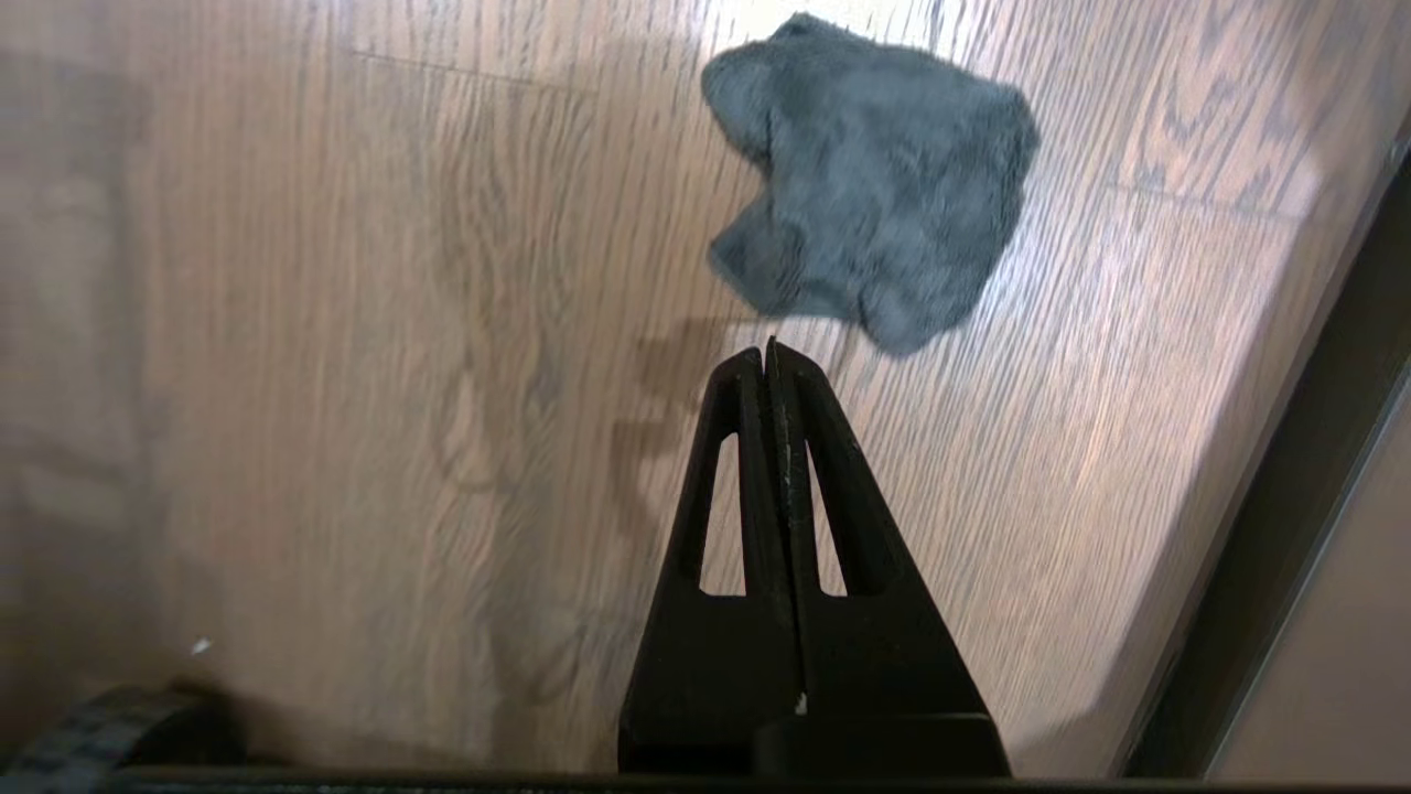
Estimate the distance from the camera to the cloth. I need it in centimetres.
29 cm
How broad is the cloth (centimetres)?
14 cm
